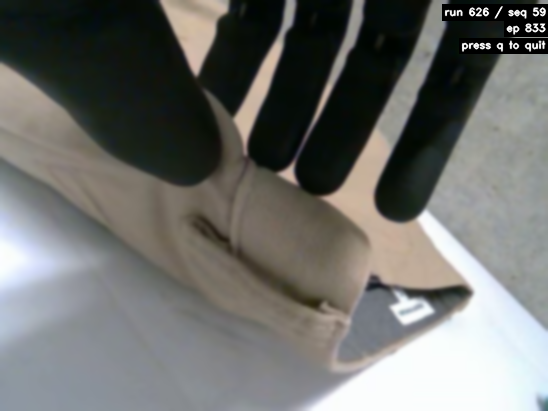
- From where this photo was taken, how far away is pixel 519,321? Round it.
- about 54 centimetres
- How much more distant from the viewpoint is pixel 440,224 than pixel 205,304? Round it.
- about 43 centimetres
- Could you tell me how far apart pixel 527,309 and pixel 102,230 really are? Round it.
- about 60 centimetres
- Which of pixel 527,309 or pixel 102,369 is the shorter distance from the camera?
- pixel 102,369
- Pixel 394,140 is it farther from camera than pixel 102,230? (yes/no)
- yes
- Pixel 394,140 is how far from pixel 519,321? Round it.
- about 29 centimetres
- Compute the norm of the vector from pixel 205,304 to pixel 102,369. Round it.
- about 6 centimetres
